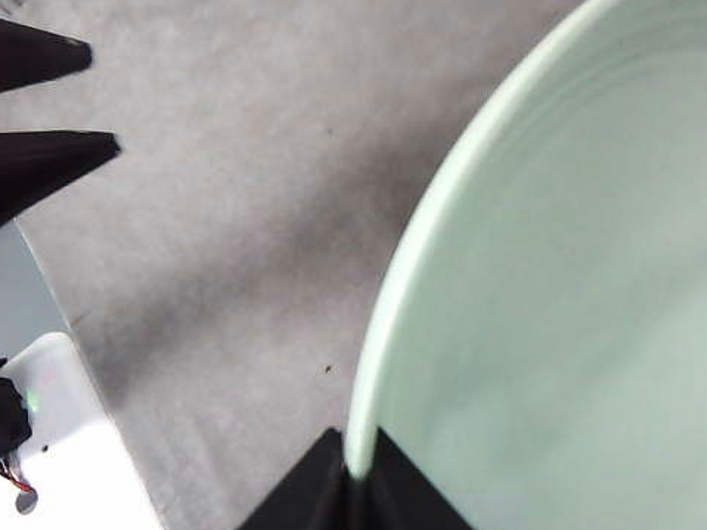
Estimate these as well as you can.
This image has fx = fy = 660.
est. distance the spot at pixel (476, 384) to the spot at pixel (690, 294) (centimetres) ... 6.4
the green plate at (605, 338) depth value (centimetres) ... 15.8
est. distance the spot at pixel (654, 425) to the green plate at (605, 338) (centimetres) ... 3.6
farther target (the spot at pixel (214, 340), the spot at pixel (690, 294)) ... spot at pixel (214, 340)
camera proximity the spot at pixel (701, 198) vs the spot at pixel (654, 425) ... spot at pixel (701, 198)
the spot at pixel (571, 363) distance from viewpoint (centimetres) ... 15.6
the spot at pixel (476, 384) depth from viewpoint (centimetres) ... 14.0
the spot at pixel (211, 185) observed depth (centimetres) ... 52.1
